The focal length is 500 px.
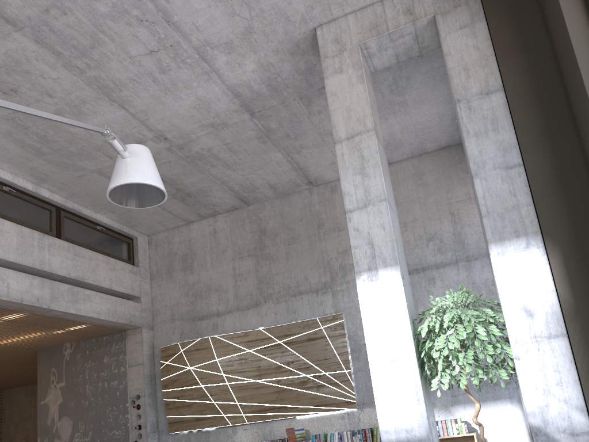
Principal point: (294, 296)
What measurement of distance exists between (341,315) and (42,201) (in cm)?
494

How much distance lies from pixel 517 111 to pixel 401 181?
389 cm

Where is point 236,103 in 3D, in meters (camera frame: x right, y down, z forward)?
(-0.72, -2.40, 6.25)

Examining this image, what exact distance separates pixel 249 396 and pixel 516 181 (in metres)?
5.53

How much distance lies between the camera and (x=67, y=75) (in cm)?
544

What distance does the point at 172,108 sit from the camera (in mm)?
6196

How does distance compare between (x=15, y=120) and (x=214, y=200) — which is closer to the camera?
(x=15, y=120)

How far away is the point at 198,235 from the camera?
9.45 m

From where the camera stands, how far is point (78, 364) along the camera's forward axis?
31.3 feet

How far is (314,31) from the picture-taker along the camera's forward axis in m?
5.27

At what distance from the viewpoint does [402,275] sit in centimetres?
449

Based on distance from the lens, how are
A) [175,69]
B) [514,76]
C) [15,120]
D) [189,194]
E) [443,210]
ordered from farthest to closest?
[189,194], [443,210], [15,120], [175,69], [514,76]

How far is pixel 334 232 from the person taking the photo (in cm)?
842

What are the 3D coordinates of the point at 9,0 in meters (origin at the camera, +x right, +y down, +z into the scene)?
(-2.52, -2.62, 4.47)

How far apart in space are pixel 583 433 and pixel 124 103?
5765 mm

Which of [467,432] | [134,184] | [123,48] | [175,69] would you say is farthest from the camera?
[467,432]

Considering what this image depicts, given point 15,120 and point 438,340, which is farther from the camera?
point 15,120

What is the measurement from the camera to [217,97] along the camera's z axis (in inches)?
240

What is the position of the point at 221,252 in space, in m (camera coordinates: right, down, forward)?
(-1.34, -0.80, 9.19)

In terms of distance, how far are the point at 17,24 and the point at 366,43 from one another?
3310mm

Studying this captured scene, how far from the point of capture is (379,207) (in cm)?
458

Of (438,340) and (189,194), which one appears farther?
(189,194)

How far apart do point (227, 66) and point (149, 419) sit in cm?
599
